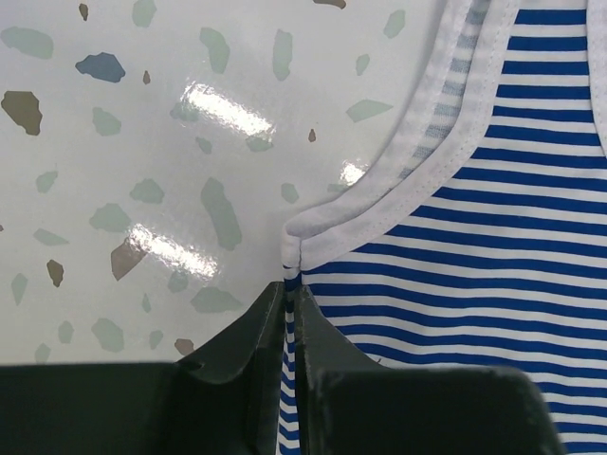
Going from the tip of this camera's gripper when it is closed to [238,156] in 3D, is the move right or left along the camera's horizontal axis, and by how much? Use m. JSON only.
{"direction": "left", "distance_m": 0.022}

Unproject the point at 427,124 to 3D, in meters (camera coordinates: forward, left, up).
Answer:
(0.153, -0.049, 0.044)

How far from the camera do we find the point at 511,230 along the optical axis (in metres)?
0.16

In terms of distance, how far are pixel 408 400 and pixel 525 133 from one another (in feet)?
0.51

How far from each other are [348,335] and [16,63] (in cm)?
17.2

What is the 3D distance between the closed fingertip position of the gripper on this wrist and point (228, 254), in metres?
0.04

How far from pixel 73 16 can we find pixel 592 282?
0.815ft

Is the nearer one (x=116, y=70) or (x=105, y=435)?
(x=105, y=435)

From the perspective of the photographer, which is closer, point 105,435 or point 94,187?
point 105,435

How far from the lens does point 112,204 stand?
0.16 metres

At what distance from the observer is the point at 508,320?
16.9 centimetres

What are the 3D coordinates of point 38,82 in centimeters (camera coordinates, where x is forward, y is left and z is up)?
(15.3, 11.3, 6.2)

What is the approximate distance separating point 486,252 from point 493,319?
3.3 centimetres

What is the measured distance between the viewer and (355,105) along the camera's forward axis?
0.504 feet

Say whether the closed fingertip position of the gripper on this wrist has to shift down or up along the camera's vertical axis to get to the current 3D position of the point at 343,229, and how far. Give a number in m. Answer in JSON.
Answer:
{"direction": "up", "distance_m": 0.025}

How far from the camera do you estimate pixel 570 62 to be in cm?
14.8

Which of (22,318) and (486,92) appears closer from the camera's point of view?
(486,92)

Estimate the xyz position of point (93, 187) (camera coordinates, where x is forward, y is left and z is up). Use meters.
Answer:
(0.160, 0.094, 0.019)

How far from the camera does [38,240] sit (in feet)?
0.54

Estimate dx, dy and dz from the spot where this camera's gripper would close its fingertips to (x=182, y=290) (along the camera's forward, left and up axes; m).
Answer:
(0.020, 0.050, -0.003)

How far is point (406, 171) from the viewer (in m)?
0.16

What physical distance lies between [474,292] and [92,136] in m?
0.18

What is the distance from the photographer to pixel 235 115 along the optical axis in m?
0.15

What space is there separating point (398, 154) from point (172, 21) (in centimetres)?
10.7

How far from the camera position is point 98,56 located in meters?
0.15

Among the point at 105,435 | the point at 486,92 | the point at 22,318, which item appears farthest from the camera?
the point at 22,318

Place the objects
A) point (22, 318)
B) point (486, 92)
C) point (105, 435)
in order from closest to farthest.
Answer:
point (105, 435), point (486, 92), point (22, 318)
